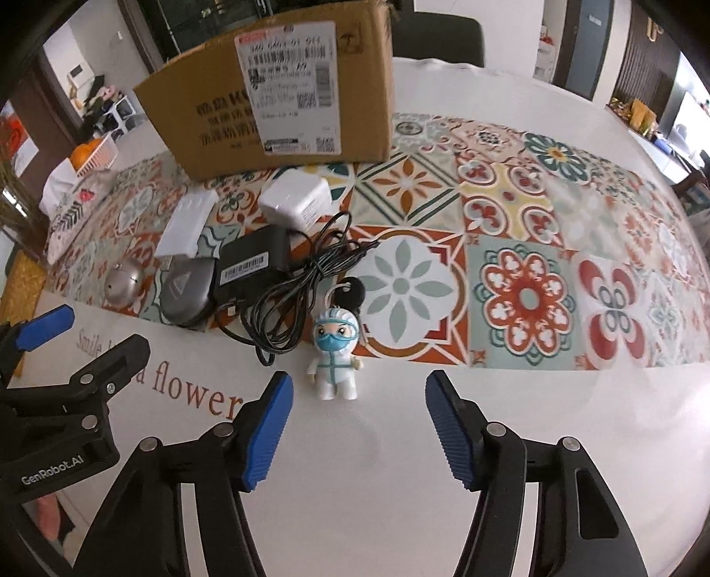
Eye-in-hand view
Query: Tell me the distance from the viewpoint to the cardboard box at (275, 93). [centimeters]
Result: Around 15.9 cm.
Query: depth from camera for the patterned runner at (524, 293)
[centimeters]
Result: I'd say 16.5 cm.
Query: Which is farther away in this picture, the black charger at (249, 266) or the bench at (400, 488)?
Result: The more distant is the black charger.
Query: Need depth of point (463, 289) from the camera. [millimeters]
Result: Approximately 172 mm.
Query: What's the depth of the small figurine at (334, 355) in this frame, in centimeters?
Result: It's roughly 14.3 cm from the lens.
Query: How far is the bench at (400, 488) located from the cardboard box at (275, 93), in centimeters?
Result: Roughly 28.4 cm.
